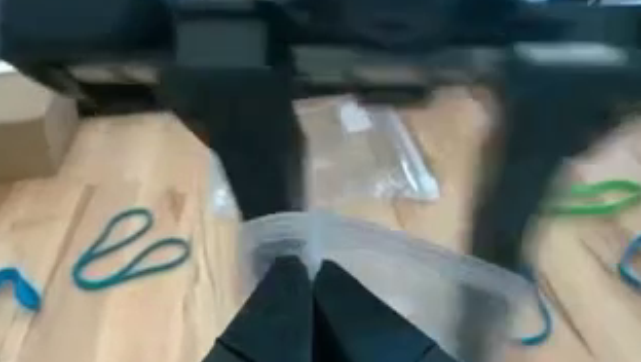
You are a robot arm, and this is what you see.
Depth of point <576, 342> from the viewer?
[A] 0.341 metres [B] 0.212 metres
A
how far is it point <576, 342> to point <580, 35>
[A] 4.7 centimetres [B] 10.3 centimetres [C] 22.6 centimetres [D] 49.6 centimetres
C
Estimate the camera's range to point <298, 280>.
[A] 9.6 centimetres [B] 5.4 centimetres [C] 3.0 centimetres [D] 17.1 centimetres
A
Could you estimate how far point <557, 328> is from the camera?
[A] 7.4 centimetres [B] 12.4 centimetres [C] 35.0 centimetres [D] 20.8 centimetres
C
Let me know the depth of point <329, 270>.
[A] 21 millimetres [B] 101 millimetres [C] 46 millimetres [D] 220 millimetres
B
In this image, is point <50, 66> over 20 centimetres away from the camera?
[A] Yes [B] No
B
